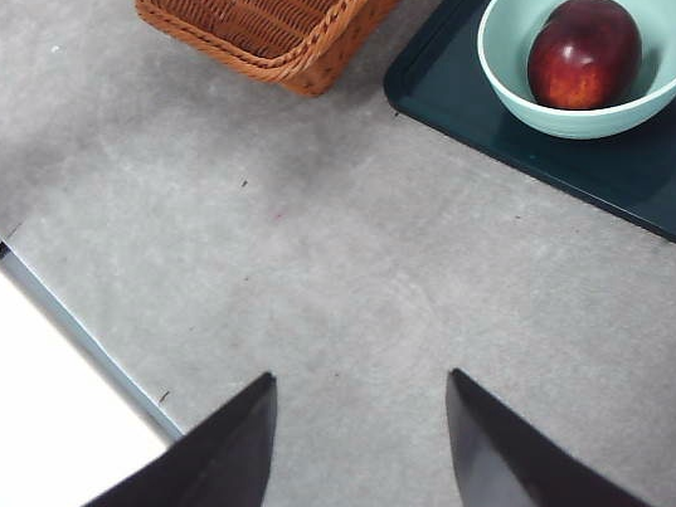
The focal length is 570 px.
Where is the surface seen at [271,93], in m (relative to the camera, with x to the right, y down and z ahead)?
(-0.052, -0.124, 0.444)

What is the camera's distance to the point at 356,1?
36.6 cm

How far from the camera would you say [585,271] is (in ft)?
1.01

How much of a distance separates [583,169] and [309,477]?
0.24 metres

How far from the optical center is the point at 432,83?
393mm

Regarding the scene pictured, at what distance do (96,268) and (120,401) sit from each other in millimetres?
107

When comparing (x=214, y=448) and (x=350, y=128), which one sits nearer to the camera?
(x=214, y=448)

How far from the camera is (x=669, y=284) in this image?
0.29m

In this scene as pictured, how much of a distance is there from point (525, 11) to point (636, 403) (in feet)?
0.78

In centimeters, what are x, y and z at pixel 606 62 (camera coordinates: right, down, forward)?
(14.5, -10.3, 30.3)

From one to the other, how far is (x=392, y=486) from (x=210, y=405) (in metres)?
0.12

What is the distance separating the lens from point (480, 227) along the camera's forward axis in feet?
1.12

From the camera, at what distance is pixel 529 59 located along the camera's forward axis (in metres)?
0.33

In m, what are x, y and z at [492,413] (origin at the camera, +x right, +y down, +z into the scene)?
(0.027, 0.028, 0.099)

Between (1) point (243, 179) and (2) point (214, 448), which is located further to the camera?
(1) point (243, 179)

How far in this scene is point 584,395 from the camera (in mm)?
285

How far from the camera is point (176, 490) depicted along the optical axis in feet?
0.26

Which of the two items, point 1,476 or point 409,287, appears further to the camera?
point 1,476

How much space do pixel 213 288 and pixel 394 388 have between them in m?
0.14

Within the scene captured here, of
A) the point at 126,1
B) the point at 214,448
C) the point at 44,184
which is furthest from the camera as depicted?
the point at 126,1

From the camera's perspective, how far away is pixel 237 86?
45.9 centimetres

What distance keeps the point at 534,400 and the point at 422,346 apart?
0.217 ft

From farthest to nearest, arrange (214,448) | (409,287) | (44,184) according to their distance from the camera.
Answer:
(44,184), (409,287), (214,448)
